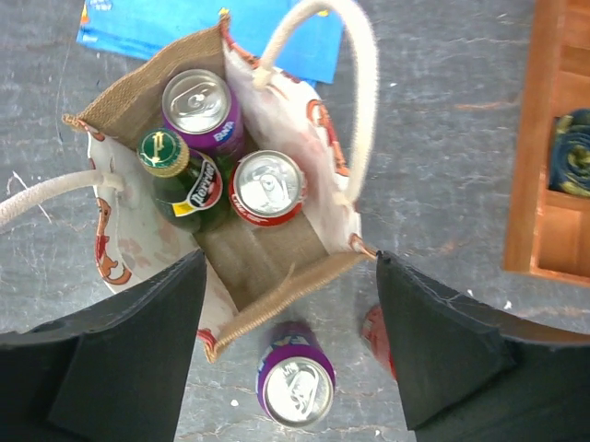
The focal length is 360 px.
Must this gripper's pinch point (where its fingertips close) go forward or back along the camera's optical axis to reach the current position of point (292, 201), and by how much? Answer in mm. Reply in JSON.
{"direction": "forward", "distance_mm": 137}

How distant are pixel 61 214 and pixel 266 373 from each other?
28.2cm

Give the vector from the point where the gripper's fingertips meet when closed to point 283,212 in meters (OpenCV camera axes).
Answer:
(-0.007, -0.025, 0.136)

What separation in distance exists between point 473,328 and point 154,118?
30.6 centimetres

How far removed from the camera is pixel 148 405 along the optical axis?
91 millimetres

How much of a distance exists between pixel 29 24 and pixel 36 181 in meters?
0.178

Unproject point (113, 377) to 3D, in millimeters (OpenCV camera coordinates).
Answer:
(-37, 32, 74)

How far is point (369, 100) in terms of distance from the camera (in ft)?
0.560

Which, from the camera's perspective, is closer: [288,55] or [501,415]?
[501,415]

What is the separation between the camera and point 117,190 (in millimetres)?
265

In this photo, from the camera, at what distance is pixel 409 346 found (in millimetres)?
108

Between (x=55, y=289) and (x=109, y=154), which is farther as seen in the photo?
(x=55, y=289)

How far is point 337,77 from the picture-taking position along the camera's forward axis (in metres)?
0.418

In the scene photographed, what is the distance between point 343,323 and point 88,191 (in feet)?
1.024

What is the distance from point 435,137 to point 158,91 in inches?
12.03

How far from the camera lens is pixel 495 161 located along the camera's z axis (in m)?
0.423

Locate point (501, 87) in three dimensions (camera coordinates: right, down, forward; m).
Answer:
(0.250, -0.163, 0.432)

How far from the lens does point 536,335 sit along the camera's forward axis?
68mm

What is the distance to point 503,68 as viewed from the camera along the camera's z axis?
0.434 meters

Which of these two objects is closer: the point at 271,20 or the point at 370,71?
the point at 370,71

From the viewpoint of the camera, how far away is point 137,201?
1.003ft

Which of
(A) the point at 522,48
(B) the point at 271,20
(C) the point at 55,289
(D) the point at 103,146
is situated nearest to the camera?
(D) the point at 103,146

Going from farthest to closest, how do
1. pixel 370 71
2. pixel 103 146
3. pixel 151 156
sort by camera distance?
pixel 103 146 > pixel 151 156 > pixel 370 71

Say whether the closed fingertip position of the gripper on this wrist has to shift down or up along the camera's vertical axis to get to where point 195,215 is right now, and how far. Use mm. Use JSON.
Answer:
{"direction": "up", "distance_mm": 22}

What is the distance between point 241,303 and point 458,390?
0.324 m

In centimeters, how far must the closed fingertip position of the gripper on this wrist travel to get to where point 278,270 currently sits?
24.5

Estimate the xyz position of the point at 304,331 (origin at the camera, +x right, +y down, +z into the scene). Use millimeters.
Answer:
(10, 109, 359)
